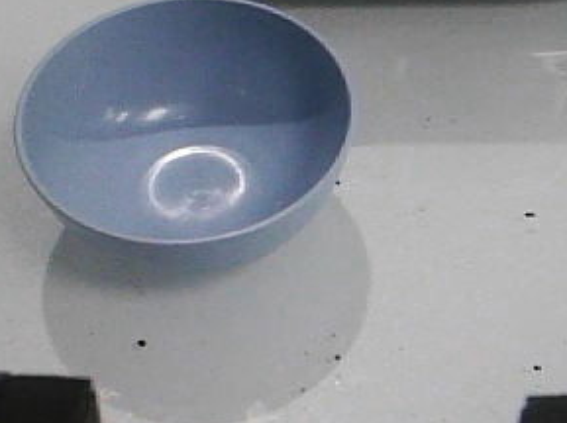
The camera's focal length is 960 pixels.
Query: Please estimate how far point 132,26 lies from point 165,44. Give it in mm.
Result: ~17 mm
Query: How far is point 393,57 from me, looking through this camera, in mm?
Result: Close to 484 mm.
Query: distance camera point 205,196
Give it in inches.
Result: Maybe 16.7 in.
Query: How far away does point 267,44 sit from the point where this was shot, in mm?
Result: Maybe 427 mm.
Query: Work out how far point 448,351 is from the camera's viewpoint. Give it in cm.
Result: It's about 38.0 cm away.
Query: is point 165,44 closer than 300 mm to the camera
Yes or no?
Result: No
